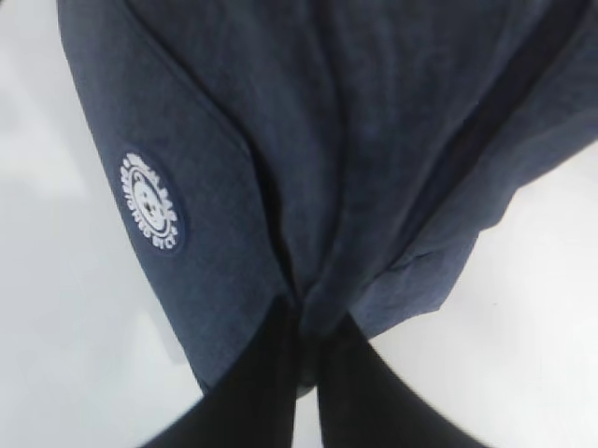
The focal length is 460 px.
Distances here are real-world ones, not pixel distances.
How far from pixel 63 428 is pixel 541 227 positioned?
263 millimetres

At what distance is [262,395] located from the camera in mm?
75

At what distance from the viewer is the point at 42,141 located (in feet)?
0.83

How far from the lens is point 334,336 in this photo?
0.09 meters

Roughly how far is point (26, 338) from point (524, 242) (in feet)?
0.85

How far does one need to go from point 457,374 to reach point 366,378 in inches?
6.87

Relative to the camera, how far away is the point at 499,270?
24.9 cm

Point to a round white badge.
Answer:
(150, 204)

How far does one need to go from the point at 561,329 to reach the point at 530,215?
0.06 m

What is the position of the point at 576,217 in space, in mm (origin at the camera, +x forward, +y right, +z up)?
(264, 157, -5)

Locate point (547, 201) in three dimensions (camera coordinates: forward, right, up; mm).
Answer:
(263, 141, 4)

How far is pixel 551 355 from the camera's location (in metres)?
0.24

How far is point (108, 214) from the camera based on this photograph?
242 millimetres

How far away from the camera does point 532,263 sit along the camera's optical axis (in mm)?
253

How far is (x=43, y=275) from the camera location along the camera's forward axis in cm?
23.0
